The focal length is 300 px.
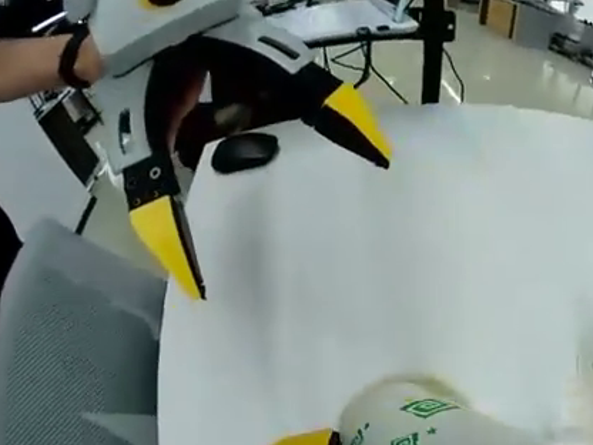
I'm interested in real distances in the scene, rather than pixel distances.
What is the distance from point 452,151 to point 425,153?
38 millimetres

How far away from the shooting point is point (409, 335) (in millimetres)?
214

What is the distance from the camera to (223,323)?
262mm

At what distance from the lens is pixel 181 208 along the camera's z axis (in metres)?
0.136

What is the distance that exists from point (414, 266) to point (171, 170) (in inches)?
8.49

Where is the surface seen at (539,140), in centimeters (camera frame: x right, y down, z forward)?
(36.4, -15.6, 34.6)

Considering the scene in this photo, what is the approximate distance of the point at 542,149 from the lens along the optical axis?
1.088ft

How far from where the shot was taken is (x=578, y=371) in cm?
14.6

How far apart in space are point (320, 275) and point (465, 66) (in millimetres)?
2796

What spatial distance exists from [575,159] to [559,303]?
0.287 meters

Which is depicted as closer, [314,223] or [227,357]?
[227,357]

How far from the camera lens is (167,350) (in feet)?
0.847

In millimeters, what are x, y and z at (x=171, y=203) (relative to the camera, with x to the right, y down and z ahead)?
(-55, -11, 125)

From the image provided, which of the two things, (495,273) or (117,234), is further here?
(117,234)

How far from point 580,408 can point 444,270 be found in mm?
188

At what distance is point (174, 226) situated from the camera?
0.122m

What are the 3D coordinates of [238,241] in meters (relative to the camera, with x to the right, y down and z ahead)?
(-0.063, 0.019, 0.321)

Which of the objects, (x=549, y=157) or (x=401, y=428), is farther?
(x=549, y=157)

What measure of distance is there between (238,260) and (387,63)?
259.5 centimetres

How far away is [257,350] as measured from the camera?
0.779 ft

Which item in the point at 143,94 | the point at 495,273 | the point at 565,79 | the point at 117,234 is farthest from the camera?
the point at 565,79

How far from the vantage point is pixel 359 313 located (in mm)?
238

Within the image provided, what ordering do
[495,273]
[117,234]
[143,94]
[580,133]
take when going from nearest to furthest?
[143,94] < [495,273] < [580,133] < [117,234]
